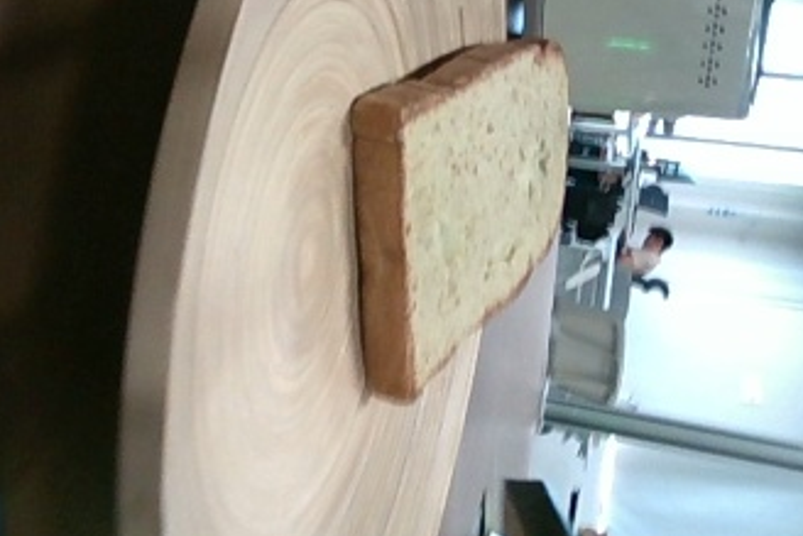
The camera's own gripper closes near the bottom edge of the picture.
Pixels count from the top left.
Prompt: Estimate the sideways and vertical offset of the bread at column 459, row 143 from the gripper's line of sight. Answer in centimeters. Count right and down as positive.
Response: [5.5, -5.3]

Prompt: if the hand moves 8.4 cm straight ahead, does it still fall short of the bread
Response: Yes

